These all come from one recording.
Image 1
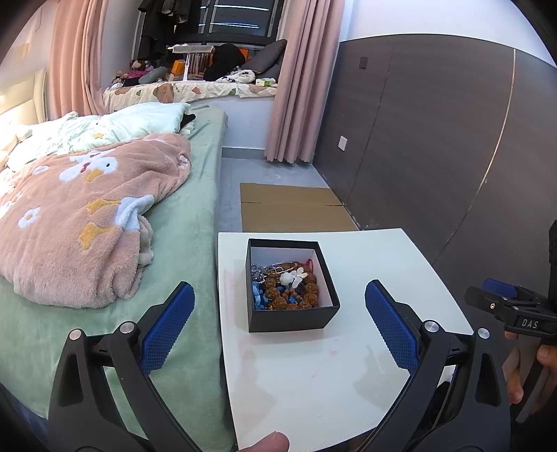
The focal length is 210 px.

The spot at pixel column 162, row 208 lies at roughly 418 mm from the camera.
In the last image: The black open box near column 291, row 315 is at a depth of 228 mm.
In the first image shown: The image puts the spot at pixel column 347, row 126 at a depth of 1345 mm.
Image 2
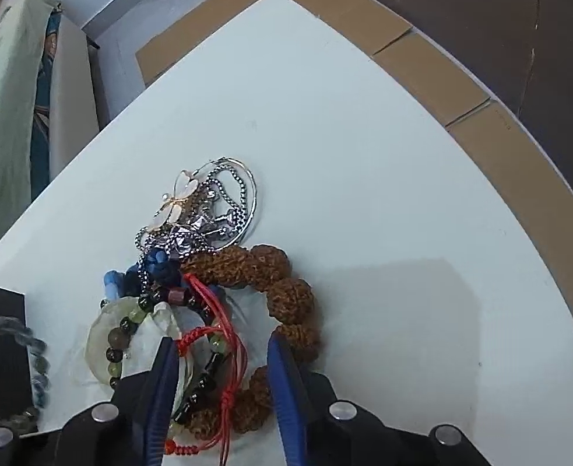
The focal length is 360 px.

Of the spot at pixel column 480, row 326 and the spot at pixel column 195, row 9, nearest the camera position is the spot at pixel column 480, row 326.
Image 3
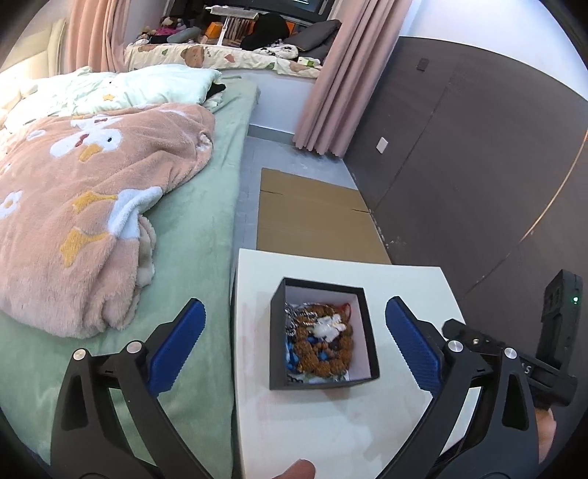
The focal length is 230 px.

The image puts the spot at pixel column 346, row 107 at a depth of 1422 mm.
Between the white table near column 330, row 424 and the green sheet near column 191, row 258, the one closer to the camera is the white table.
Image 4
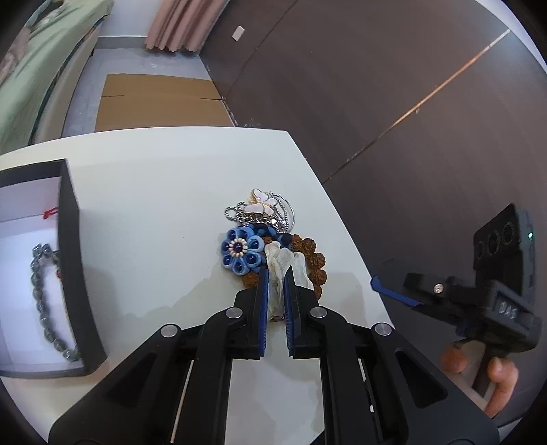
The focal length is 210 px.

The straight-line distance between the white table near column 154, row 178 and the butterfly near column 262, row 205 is 111 mm.
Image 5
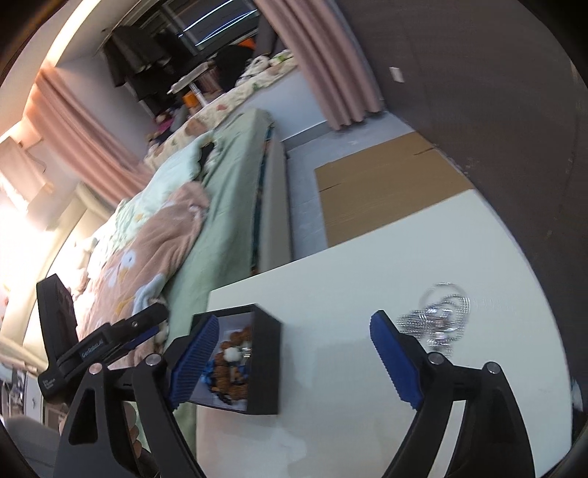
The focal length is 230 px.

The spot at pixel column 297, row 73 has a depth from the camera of 1198 mm.
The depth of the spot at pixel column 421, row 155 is 940 mm.
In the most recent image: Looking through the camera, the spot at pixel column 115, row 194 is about 1696 mm away.
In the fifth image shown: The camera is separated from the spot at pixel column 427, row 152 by 929 mm.
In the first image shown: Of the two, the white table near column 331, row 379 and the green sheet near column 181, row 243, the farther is the green sheet.
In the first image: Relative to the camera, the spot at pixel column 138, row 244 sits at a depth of 281 mm.
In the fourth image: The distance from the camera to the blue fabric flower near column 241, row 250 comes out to 168 mm.
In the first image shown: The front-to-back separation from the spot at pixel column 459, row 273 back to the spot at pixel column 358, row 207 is 698 mm.
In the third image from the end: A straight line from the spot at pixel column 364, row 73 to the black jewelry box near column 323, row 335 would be 1664 mm long.
